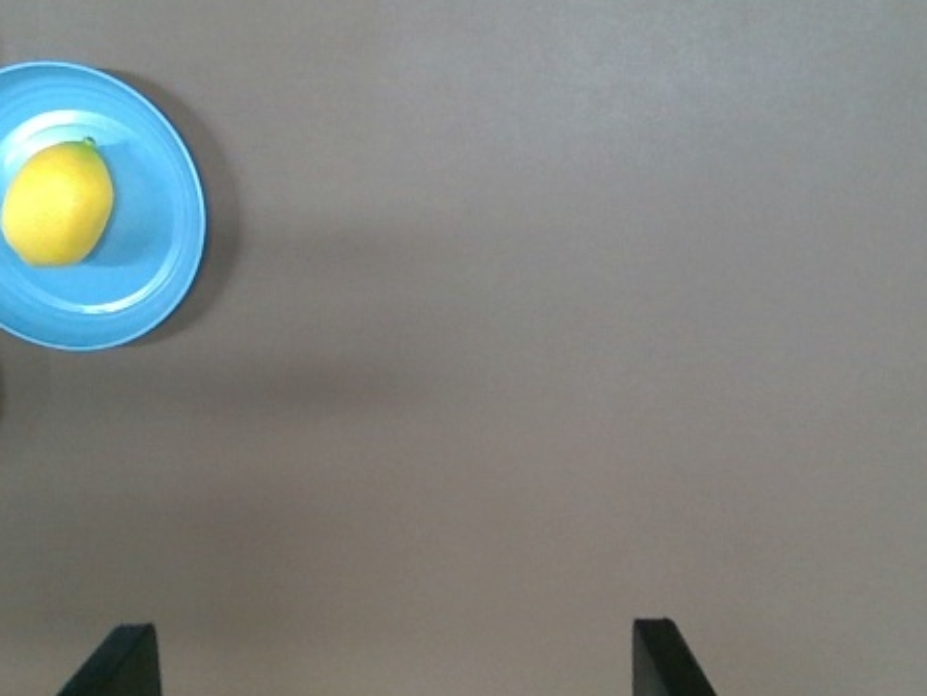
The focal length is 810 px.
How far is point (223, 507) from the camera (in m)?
0.63
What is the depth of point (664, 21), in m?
0.54
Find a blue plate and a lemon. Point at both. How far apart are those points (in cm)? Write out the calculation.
Blue plate: pixel (98, 304), depth ≈ 58.4 cm
Lemon: pixel (61, 192), depth ≈ 51.4 cm
Gap in the image plane ≈ 6.9 cm
Depth gap = 58.4 − 51.4 = 7.0 cm
Total distance = √(gap in the image plane² + depth gap²) = √(6.9² + 7.0²) = 9.8 cm
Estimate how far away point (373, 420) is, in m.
0.61
